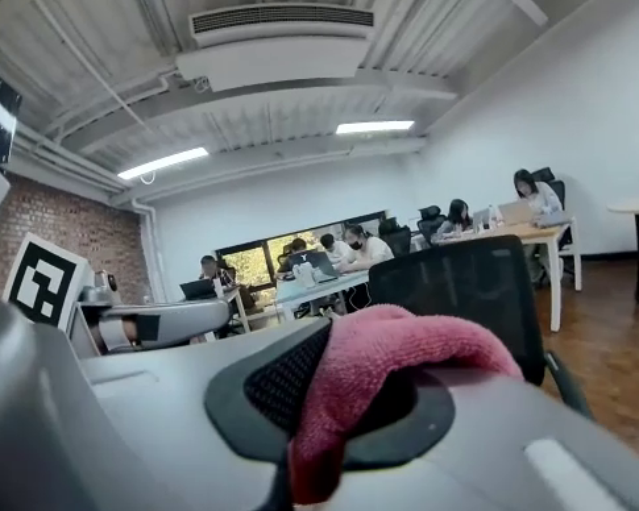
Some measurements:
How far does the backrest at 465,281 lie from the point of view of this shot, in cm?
Approximately 47.5 centimetres
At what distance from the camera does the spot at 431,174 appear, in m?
Approximately 3.205 metres
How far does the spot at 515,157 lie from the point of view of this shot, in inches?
Approximately 63.9 inches
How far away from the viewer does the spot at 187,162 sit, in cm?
Approximately 254.3 centimetres
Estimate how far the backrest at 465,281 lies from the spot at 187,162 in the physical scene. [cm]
Approximately 350.4 centimetres
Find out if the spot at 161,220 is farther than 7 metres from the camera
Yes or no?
No
